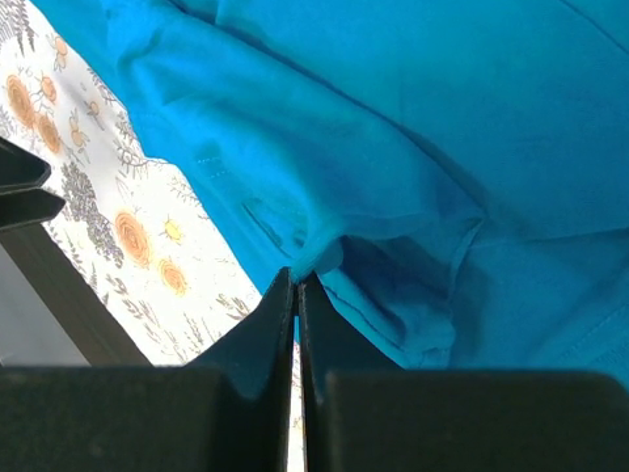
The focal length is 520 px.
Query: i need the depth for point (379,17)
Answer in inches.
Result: roughly 6.2 inches
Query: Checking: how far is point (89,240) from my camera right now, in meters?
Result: roughly 0.390 meters
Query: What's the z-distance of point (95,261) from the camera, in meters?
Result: roughly 0.399 meters
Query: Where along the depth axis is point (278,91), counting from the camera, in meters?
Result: roughly 0.184 meters
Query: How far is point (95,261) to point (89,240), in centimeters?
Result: roughly 1.9 centimeters
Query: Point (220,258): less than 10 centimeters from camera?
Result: no
